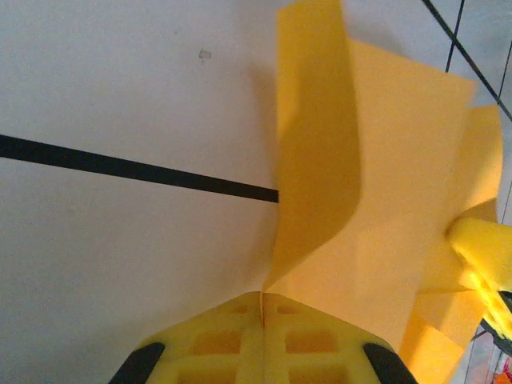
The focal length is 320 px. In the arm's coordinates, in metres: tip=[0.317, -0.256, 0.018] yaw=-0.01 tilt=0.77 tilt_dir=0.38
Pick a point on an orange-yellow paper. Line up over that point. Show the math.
Orange-yellow paper: at (365, 176)
Where the gripper would land: (241, 298)
Gap right in the image ≈ 0.061 m
Gap up in the image ≈ 0.034 m
Image right, in the arm's axes = (cos(yaw), sin(yaw)) = (cos(-0.01), sin(-0.01)) = (1.000, -0.010)
Image up, in the arm's axes = (-sin(yaw), cos(yaw)) = (0.010, 1.000)
Move = gap right × image right + gap up × image up = 0.061 × (1.000, -0.010) + 0.034 × (0.010, 1.000) = (0.061, 0.033) m
Goal = tip + move = (0.317, -0.256) + (0.061, 0.033) = (0.378, -0.223) m
Length of the move = √(0.061² + 0.033²) = 0.069 m
Lined up before the move (within 0.02 m)? 0.069 ≥ 0.02, so no
